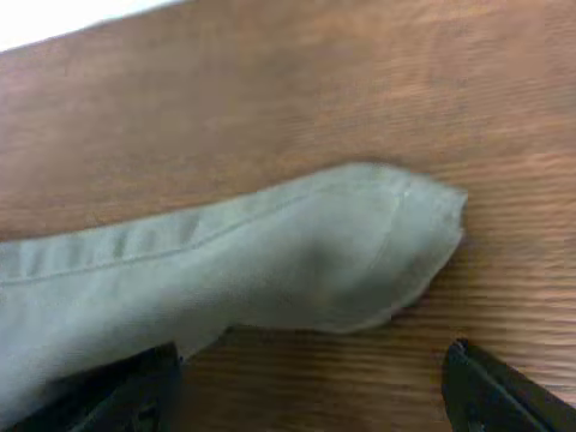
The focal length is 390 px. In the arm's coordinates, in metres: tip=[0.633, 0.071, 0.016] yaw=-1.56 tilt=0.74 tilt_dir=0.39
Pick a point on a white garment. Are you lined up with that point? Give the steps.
White garment: at (312, 253)
Where the gripper would land if lowered vertically: (335, 349)
Offset right in the picture ≈ -0.005 m
Offset up in the picture ≈ 0.028 m
Picture right, in the arm's axes = (cos(yaw), sin(yaw)) = (cos(-1.56), sin(-1.56)) = (0.011, -1.000)
Picture up, in the arm's axes = (-sin(yaw), cos(yaw)) = (1.000, 0.011)
Move = offset right × picture right + offset up × picture up = -0.005 × (0.011, -1.000) + 0.028 × (1.000, 0.011) = (0.028, 0.005) m
Goal = tip + move = (0.633, 0.071) + (0.028, 0.005) = (0.661, 0.076) m
Length of the move = √(0.028² + 0.005²) = 0.028 m
Lined up (within 0.02 m)? 0.028 ≥ 0.02, so no
